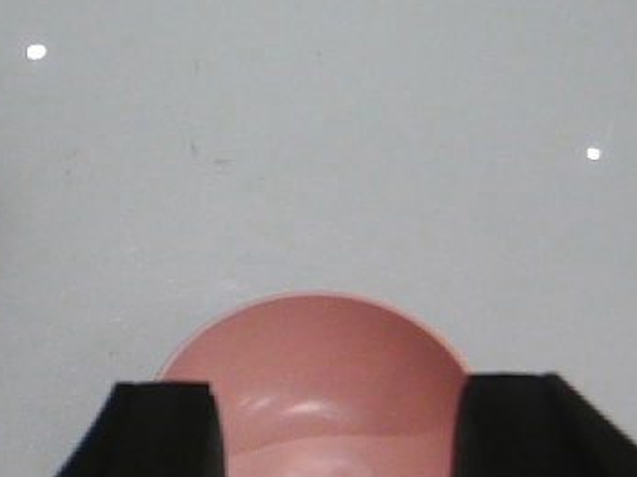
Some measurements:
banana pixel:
no banana visible
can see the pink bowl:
1
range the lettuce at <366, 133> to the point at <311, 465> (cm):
can't see any lettuce
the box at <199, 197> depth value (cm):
no box in view
